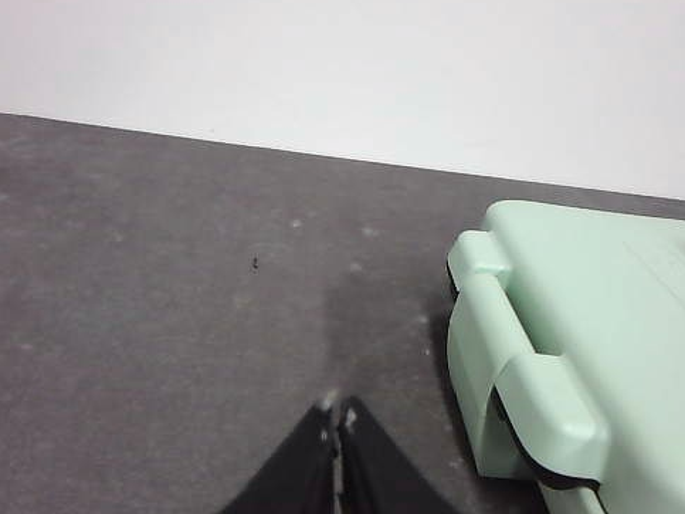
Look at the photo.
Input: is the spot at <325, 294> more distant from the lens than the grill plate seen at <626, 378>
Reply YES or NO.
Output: YES
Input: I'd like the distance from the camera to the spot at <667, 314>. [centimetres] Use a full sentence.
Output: Seen from the camera, the spot at <667, 314> lies at a depth of 30 centimetres.
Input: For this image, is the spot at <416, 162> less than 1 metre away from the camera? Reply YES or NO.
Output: YES
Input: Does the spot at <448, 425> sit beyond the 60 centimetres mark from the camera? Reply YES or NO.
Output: NO
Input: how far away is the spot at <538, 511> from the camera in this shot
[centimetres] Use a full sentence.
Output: In camera coordinates, the spot at <538, 511> has a depth of 30 centimetres.
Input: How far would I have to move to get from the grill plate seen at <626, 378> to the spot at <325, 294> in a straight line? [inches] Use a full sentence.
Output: Between the grill plate seen at <626, 378> and the spot at <325, 294>, the distance is 9 inches.
